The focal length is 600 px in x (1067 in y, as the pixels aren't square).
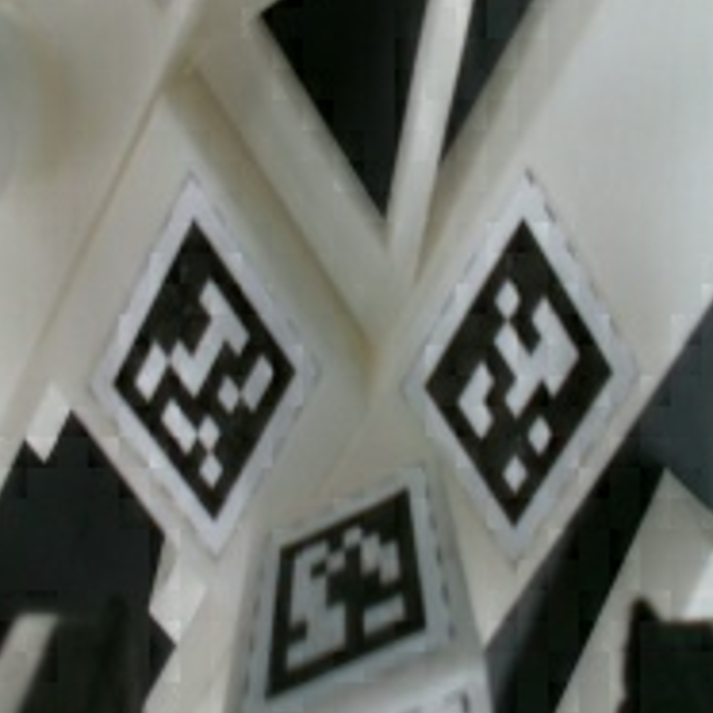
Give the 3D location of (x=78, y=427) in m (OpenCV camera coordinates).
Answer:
(-0.095, 0.014, 0.206)

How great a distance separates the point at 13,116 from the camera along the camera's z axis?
0.256ft

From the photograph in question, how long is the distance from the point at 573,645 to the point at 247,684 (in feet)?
0.572

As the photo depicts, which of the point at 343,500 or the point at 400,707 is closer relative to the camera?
the point at 400,707

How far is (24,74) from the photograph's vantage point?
0.080m

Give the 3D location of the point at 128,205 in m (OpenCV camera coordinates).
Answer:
(-0.033, -0.012, 0.087)

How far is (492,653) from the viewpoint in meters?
0.222

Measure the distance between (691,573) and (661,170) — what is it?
0.126 metres

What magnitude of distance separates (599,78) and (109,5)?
68mm

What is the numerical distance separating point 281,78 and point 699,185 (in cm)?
6.2

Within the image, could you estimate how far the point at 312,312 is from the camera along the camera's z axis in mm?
92

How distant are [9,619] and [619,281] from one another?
21.8 cm

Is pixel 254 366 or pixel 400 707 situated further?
pixel 254 366

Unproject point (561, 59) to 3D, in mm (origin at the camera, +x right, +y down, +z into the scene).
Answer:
(29, -24, 86)

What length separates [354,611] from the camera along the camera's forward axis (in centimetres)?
7.9

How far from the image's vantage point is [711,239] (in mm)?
90

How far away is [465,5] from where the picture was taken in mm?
92

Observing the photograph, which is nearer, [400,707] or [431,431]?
[400,707]

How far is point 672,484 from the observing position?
20.5cm

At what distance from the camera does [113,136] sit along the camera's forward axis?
85 mm
